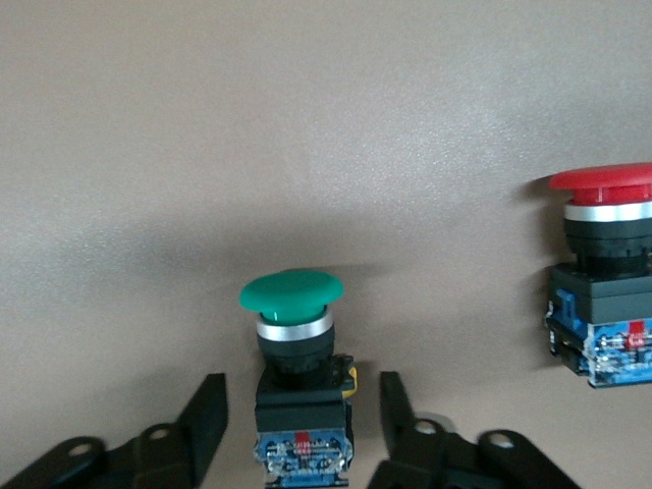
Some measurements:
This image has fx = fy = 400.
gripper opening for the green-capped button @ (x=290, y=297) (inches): 1.4
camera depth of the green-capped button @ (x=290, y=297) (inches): 5.4
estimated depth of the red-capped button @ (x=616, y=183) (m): 0.130
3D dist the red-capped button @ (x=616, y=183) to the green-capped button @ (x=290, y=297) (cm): 11.6
